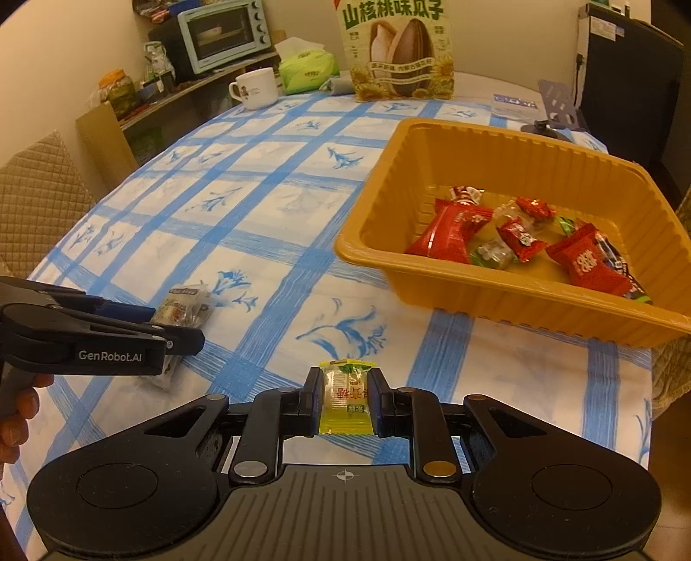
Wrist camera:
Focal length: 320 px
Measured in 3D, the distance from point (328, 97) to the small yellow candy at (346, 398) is 64.7 cm.
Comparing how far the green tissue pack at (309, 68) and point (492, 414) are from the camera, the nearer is point (492, 414).
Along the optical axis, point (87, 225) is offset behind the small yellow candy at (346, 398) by 28.3 cm.
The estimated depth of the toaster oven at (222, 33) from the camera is 95.2 cm.
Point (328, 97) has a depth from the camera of 58.1 cm.
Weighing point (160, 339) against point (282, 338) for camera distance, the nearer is point (160, 339).
